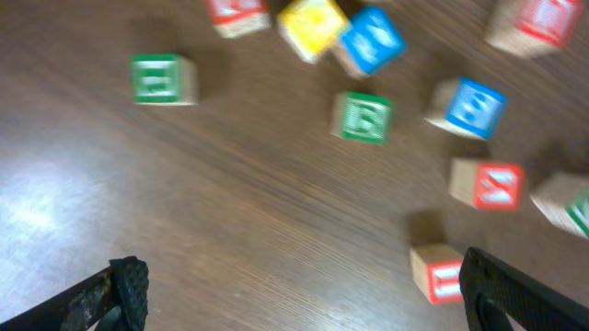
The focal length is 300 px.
fingertip-to-block seen at (532, 23) distance	0.217 m
